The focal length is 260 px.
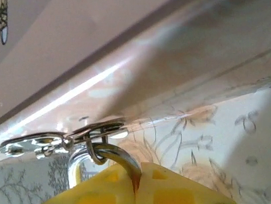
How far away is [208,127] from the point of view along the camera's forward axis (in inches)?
4.52

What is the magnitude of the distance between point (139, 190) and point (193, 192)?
15 millimetres

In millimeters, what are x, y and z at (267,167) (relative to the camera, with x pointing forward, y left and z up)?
(99, -49, -24)

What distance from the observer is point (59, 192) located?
19.7 centimetres

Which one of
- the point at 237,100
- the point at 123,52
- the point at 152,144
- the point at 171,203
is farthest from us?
the point at 152,144

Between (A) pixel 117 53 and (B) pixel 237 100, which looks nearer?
(A) pixel 117 53

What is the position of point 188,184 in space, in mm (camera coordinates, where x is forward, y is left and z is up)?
(77, -15, -23)

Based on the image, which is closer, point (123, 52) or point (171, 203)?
point (123, 52)

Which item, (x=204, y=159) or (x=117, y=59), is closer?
(x=117, y=59)

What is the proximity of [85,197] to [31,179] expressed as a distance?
6.96 inches

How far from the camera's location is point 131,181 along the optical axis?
79 mm

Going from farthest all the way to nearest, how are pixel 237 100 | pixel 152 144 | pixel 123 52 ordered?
pixel 152 144, pixel 237 100, pixel 123 52

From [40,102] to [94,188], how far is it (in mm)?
30

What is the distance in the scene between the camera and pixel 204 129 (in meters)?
0.116

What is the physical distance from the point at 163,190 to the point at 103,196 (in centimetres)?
1.6

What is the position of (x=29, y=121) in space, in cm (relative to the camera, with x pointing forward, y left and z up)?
(6.6, 2.7, -0.5)

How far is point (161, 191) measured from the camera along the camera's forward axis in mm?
73

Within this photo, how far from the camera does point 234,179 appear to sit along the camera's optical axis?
107 mm

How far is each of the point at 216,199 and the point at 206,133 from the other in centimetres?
4.9

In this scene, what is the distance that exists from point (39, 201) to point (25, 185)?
2.8 cm

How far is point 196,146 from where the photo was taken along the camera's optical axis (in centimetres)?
11.9

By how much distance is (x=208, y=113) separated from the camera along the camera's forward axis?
0.115m

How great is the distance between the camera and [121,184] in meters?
0.077
